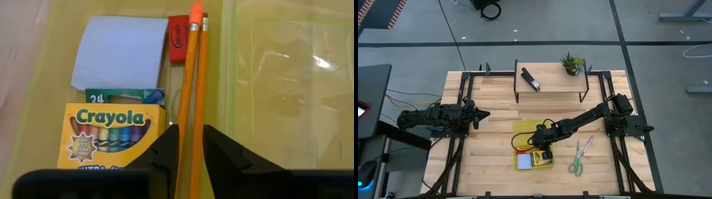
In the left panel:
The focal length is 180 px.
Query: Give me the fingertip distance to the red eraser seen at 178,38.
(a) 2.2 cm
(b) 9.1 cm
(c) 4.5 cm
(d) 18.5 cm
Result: b
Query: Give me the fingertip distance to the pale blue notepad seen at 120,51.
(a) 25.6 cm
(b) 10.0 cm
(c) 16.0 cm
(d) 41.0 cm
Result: b
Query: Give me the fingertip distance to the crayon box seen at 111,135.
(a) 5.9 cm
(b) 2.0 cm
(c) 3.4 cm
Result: a
